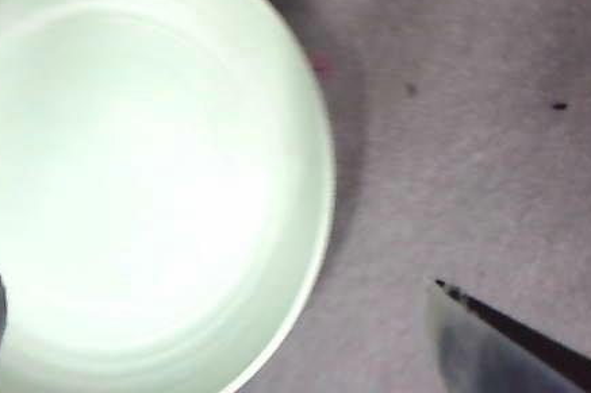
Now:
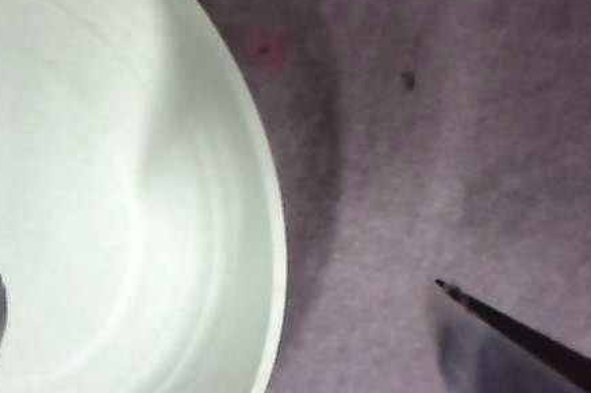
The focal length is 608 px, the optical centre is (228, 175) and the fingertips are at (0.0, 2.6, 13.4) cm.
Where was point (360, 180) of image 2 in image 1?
[377, 155]
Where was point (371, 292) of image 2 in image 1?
[383, 234]
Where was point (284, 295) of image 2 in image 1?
[327, 236]
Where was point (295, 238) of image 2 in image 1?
[337, 196]
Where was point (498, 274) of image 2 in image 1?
[470, 220]
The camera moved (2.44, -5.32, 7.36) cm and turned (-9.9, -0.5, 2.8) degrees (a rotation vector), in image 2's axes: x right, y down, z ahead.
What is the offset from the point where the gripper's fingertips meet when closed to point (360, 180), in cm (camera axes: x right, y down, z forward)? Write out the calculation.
In image 1: (377, 155)
Lens distortion: small
With the camera's turn undone = (377, 155) rotated by (9.9, 0.5, -2.8) degrees = (382, 40)
Disparity in y = 40 - 180 = -140 px
Pixels from centre = 40 - 175 = -135 px
Depth = (focal length · move down - pixels from centre · move ahead) / disparity = (608 · (-5.32) - (-135) · 7.36) / (-140) = (-3234.56 - (-993.6)) / (-140) = -2240.96 / (-140) = 16.0 cm
Right of the camera = (x - centre x) · depth / focal length = (360 - 228) · 16.0 / 608 = 3.5 cm
Down from the camera = (y - centre y) · depth / focal length = (180 - 175) · 16.0 / 608 = 0.1 cm
Offset = (right, down, depth) - fingertips = (3.5, 0.1, 16.0) - (0.0, 2.6, 13.4) = (3.5, -2.5, 2.6) cm
Between the fingers? no
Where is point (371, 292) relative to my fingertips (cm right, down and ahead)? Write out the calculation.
In image 1: (383, 234)
Lens distortion: small
With the camera's turn undone = (383, 234) rotated by (9.9, 0.5, -2.8) degrees = (389, 121)
Disparity in y = 121 - 292 = -171 px
Pixels from centre = 121 - 175 = -54 px
Depth = (focal length · move down - pixels from centre · move ahead) / disparity = (608 · (-5.32) - (-54) · 7.36) / (-171) = (-3234.56 - (-397.44)) / (-171) = -2837.12 / (-171) = 16.6 cm
Right of the camera = (x - centre x) · depth / focal length = (371 - 228) · 16.6 / 608 = 3.9 cm
Down from the camera = (y - centre y) · depth / focal length = (292 - 175) · 16.6 / 608 = 3.2 cm
Offset = (right, down, depth) - fingertips = (3.9, 3.2, 16.6) - (0.0, 2.6, 13.4) = (3.9, 0.6, 3.2) cm
Between the fingers? no
